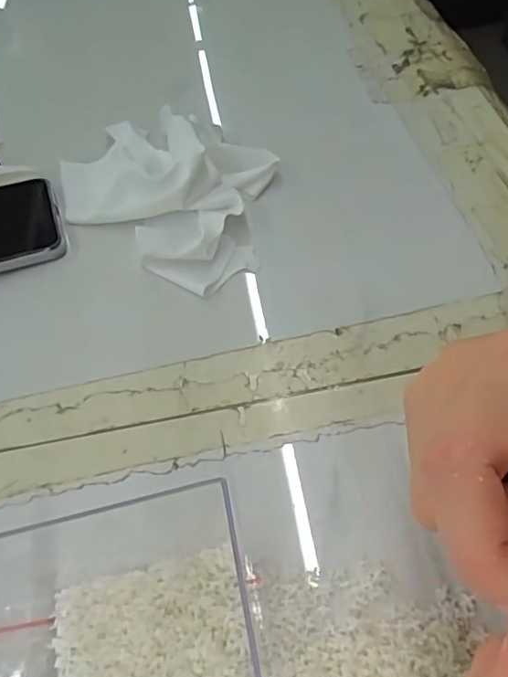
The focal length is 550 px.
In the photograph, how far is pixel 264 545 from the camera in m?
0.236

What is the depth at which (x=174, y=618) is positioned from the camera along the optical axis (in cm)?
21.2

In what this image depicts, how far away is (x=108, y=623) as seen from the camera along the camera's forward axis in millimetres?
213

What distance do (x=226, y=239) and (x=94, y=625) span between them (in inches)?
8.60

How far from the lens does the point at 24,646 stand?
221 millimetres

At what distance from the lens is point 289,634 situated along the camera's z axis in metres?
0.214

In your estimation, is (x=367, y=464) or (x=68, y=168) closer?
(x=367, y=464)

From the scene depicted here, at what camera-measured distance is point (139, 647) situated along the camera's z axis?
0.206 m

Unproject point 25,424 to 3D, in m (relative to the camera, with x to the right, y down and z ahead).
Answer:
(-0.118, 0.044, 0.283)

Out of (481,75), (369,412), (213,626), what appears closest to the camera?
(213,626)

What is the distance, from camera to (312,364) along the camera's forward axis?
28.7 cm

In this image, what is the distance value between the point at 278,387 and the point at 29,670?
0.521ft

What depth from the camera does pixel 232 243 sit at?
0.342 meters

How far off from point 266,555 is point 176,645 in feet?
0.162

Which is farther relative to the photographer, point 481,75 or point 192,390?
point 481,75

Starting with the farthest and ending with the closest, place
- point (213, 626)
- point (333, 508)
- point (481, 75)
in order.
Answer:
point (481, 75) > point (333, 508) > point (213, 626)

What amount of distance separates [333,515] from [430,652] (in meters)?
0.062

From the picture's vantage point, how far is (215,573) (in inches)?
8.70

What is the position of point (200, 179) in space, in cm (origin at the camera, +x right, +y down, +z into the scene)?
(-3.5, -10.4, 35.7)

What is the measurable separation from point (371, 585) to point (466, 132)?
311mm

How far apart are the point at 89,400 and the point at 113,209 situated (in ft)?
0.451

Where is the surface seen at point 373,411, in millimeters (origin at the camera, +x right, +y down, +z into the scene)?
(58, 36, 268)

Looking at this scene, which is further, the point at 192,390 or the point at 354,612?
the point at 192,390
